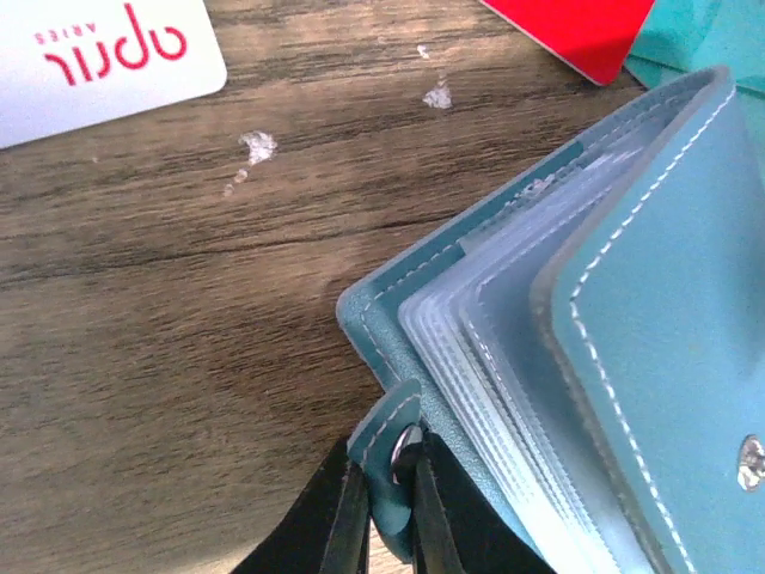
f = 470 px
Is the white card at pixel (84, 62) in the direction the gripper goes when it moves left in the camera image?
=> yes
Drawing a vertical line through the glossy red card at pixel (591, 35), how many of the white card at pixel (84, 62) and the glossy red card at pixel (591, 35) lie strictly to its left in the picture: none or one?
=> one
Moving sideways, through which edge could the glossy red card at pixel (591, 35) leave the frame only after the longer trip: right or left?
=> left
